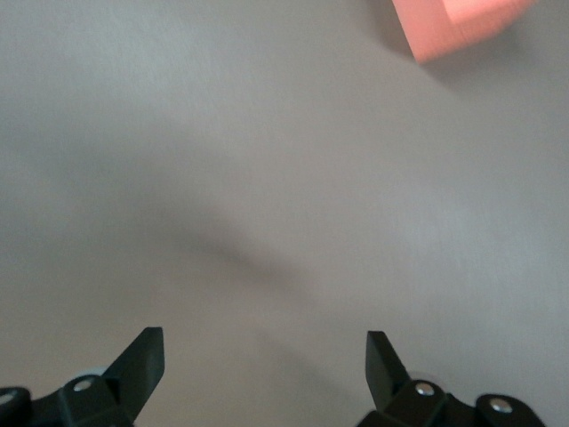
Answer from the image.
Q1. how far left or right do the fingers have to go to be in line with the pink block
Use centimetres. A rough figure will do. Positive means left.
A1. -10

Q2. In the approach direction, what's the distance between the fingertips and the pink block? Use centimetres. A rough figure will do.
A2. 5

